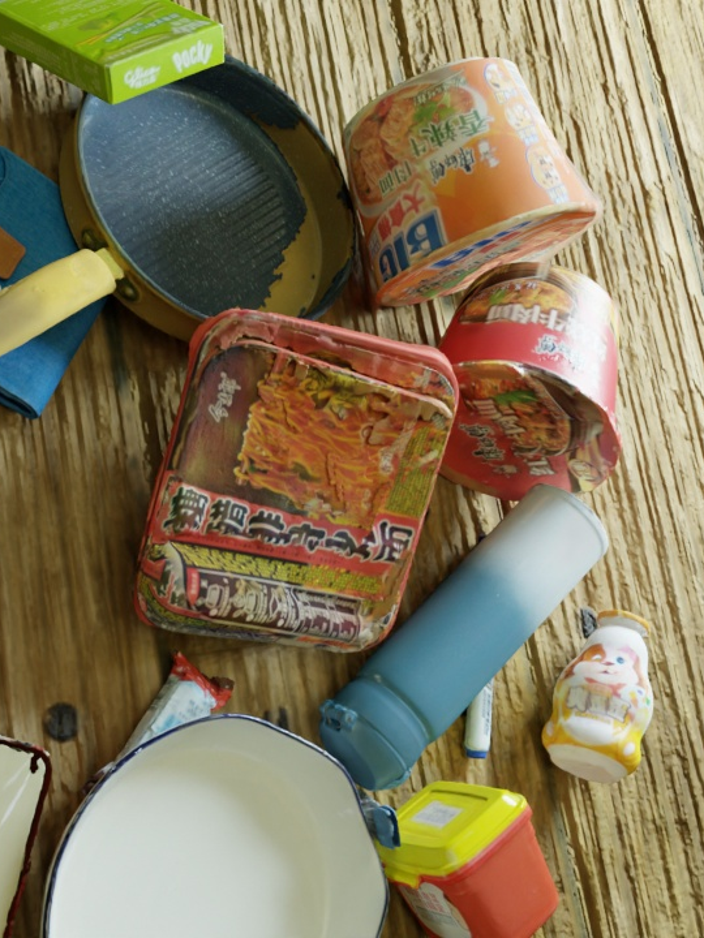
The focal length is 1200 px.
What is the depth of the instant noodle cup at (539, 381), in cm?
78.4
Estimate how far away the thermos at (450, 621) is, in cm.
73.7
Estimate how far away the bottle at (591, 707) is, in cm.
78.4
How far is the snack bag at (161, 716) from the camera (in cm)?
67.1
